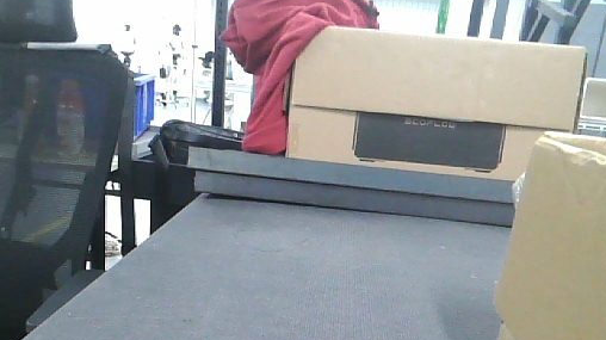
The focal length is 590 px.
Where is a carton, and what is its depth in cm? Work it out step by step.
Pixel: (444, 105)
Edges: (290, 92), (577, 116)
Apparent size = sqrt((577 - 290)^2 + (116 - 92)^2) = 288 px
True size: about 46.2 cm
Distance from the camera = focal length * true size / apparent size = 590 * 46.2 / 288 = 94.6 cm
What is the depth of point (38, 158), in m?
1.082
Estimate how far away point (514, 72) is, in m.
0.951
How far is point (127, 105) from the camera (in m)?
1.175
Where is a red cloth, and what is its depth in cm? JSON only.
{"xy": [274, 18], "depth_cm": 98.3}
